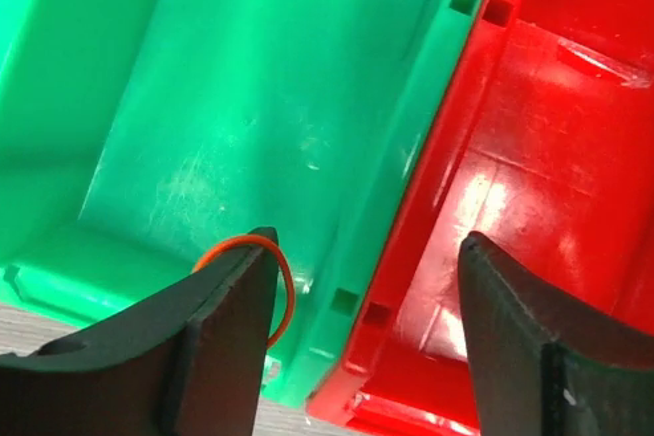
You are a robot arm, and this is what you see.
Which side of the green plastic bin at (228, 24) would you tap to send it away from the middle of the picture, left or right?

right

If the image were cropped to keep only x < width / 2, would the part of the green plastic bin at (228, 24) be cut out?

no

